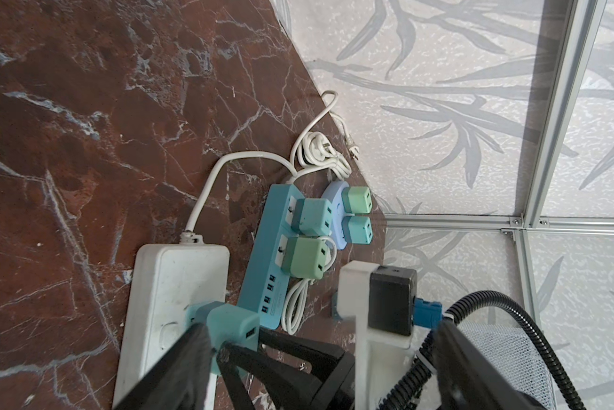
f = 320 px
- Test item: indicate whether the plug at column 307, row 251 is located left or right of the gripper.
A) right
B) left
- B)
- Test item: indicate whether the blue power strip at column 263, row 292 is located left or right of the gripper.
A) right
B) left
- B)
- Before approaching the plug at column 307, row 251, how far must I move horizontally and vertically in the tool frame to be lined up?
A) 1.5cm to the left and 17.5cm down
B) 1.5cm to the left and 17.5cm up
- A)
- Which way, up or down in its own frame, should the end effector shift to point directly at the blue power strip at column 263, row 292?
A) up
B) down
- B)
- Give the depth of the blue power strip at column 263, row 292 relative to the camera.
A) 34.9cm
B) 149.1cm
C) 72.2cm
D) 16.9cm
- A)
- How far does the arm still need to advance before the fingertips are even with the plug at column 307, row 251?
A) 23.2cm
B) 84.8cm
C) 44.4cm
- A)
